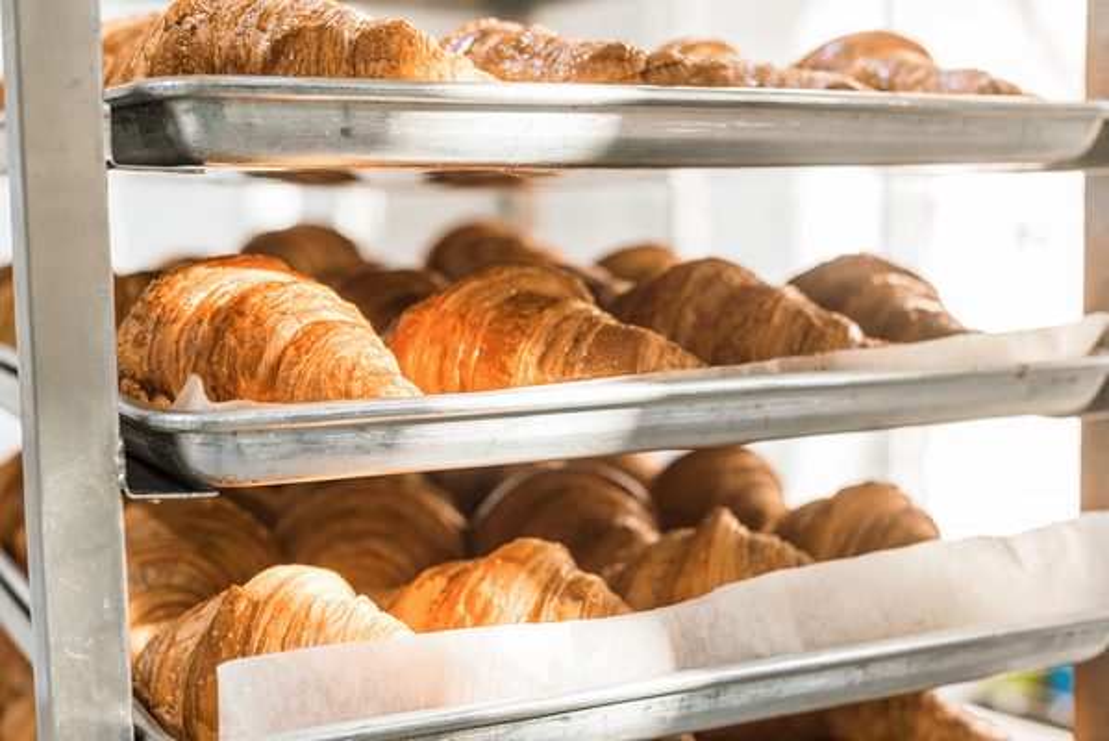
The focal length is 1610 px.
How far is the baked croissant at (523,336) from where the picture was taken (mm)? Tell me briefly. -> The z-distance from the camera to the baked croissant at (523,336) is 652 millimeters.
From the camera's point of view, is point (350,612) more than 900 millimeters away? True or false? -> false
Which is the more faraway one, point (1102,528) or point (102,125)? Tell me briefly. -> Seen from the camera, of point (1102,528) and point (102,125) the further one is point (1102,528).
